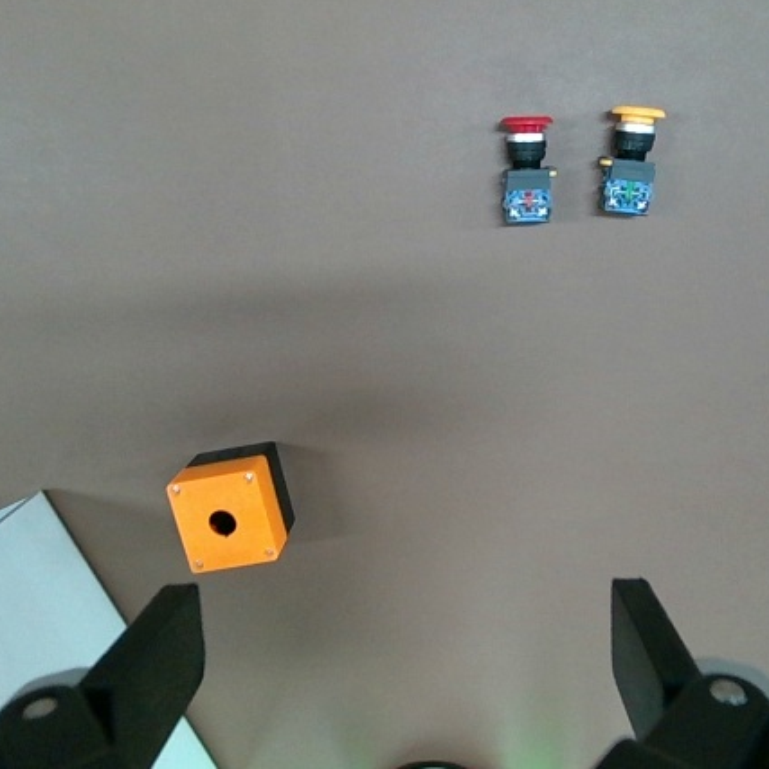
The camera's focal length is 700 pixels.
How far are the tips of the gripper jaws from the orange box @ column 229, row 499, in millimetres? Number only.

409

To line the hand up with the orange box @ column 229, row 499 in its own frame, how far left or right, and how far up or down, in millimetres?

157 to the left / 106 down

